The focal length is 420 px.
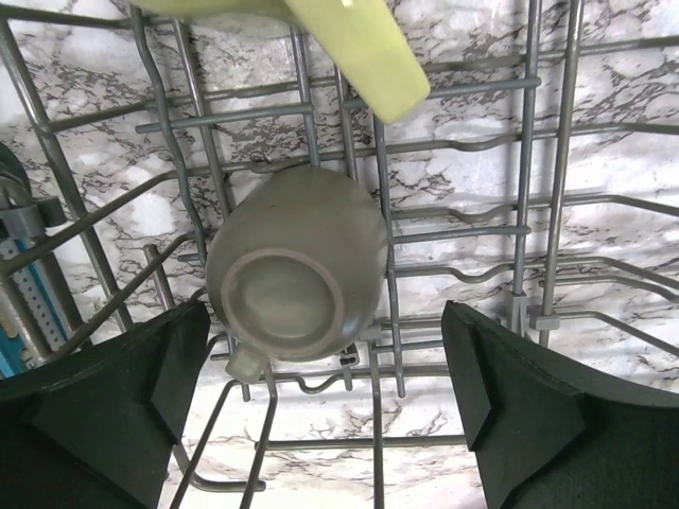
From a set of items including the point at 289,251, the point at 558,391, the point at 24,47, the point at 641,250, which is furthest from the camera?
the point at 641,250

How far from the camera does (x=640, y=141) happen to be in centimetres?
16.7

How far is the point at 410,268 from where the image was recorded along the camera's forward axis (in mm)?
197

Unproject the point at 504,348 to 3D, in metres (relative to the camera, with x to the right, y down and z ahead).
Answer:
(0.038, 0.021, 0.098)

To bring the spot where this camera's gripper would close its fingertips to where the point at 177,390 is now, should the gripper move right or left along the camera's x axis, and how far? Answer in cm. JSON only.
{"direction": "left", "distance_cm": 4.3}

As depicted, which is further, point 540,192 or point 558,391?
point 540,192

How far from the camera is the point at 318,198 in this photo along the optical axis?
0.472 ft

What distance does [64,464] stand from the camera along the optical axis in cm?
7.4

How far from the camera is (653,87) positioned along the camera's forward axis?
158 millimetres

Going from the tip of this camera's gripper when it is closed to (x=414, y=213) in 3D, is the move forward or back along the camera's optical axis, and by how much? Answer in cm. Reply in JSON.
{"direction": "forward", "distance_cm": 3.2}

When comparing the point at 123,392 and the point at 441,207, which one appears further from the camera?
the point at 441,207

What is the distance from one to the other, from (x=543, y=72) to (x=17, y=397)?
184mm

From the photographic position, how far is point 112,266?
0.670 ft

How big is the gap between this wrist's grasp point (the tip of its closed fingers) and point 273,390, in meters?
0.10

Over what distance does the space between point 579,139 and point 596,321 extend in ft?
0.31

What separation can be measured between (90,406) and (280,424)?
0.18m

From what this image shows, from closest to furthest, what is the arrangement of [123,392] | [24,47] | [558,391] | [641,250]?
[558,391]
[123,392]
[24,47]
[641,250]

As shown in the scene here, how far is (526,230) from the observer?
0.18 meters

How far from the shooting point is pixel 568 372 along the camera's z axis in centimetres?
8.2

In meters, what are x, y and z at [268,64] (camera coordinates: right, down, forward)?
(-0.029, -0.076, 0.161)

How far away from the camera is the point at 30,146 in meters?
0.18

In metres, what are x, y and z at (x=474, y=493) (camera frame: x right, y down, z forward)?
(0.087, 0.154, 0.271)

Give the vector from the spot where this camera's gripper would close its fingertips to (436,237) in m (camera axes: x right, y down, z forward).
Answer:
(0.048, -0.029, 0.037)

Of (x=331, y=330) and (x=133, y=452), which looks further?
(x=331, y=330)

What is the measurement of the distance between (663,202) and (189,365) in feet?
0.66

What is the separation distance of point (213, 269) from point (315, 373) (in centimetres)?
11.1

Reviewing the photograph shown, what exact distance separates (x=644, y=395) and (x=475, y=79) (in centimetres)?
13.0
